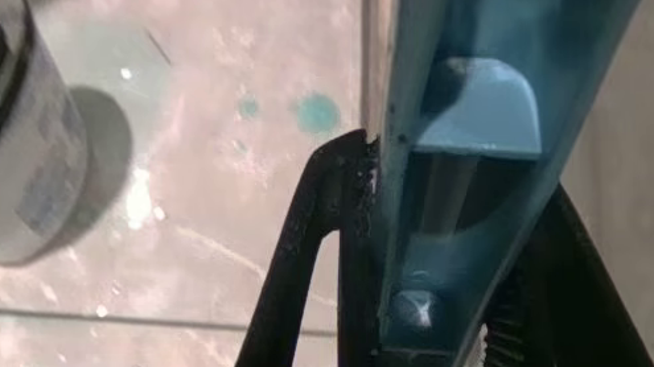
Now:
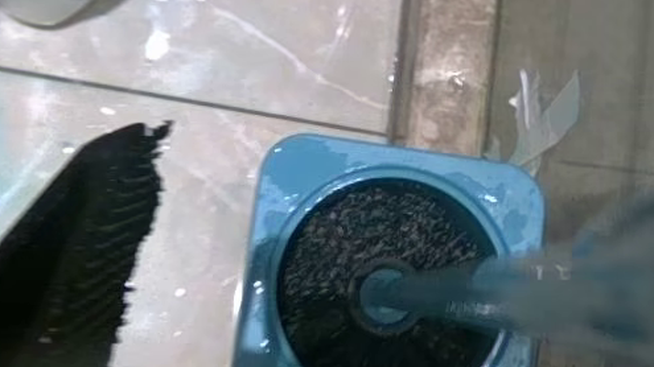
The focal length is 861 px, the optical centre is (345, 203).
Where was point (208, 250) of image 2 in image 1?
out of view
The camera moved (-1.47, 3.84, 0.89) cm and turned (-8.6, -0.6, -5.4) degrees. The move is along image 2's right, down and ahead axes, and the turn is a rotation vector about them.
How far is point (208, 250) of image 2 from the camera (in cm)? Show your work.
Match in image 1: out of view, so can't triangulate
Depth ~ 43.7 cm
